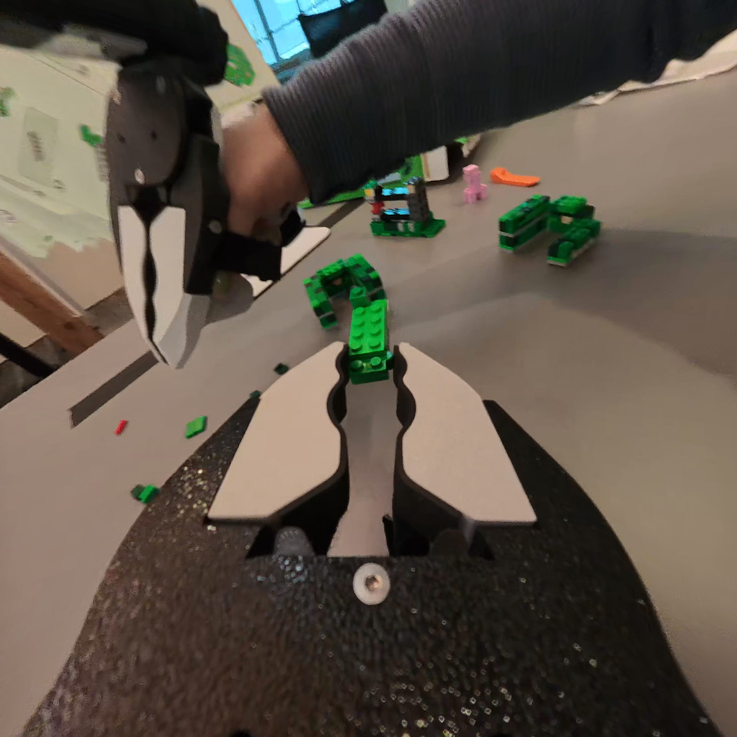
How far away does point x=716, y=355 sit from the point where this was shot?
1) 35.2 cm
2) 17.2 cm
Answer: 2
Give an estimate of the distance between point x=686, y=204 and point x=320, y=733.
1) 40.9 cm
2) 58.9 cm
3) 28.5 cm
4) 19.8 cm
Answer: 1
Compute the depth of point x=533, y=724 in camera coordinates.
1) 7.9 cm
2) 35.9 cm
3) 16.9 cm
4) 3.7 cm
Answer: 4
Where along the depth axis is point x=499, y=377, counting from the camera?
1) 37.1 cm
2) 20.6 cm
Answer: 2
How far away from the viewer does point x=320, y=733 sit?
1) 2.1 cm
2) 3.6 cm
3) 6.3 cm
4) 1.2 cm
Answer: 2
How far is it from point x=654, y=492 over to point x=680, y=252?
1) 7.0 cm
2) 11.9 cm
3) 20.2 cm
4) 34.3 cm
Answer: 3
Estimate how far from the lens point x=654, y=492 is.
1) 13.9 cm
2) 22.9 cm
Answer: 1
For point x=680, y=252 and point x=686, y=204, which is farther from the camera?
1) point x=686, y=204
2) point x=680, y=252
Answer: 1
